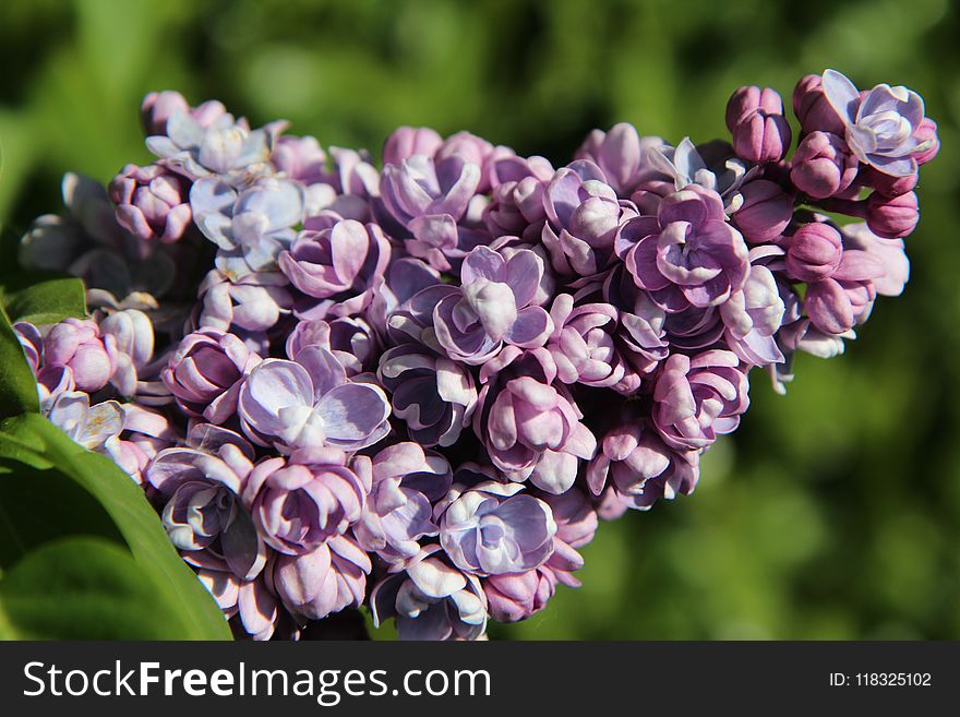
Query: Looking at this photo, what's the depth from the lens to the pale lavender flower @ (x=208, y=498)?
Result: About 7.5 inches
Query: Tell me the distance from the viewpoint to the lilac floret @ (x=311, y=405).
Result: About 7.6 inches
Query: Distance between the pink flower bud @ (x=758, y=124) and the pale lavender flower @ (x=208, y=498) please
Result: About 3.4 inches
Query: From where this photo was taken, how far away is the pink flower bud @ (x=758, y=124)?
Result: About 7.9 inches
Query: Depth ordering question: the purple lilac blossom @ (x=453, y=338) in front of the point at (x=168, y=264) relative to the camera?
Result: Yes
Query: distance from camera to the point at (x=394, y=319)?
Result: About 7.8 inches
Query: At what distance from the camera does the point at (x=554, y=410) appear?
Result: About 7.5 inches
